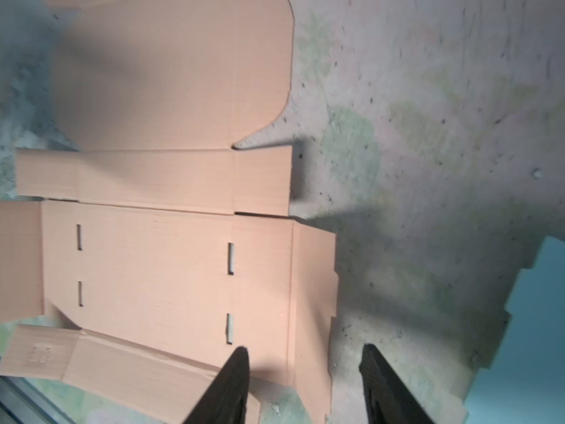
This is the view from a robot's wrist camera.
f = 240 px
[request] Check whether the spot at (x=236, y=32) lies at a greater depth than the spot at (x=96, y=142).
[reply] no
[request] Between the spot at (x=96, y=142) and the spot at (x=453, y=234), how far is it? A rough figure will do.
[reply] 10 inches
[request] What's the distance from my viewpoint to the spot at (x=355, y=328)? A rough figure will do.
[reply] 5 inches
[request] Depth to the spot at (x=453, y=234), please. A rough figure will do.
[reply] 5 inches
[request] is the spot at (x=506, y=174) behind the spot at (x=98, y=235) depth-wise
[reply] no
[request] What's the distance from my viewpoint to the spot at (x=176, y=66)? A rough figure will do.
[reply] 7 inches
